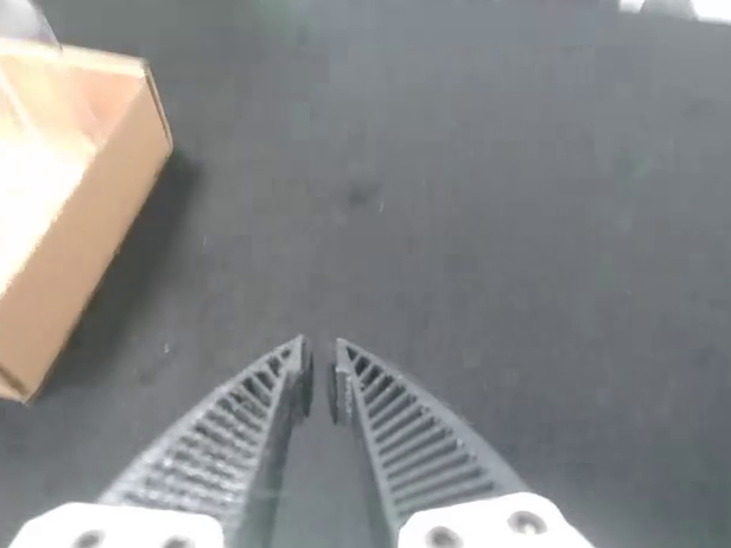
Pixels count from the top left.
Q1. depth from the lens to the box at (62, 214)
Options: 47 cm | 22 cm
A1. 22 cm

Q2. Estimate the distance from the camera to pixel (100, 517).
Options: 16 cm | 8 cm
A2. 8 cm

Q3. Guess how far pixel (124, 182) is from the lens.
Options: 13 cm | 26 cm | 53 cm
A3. 26 cm

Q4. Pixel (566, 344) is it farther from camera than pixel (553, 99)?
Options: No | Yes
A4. No

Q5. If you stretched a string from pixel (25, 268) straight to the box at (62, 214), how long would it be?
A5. 3 cm.

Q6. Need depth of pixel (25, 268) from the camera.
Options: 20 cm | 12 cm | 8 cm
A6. 20 cm

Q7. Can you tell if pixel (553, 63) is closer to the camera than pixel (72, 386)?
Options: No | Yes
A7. No

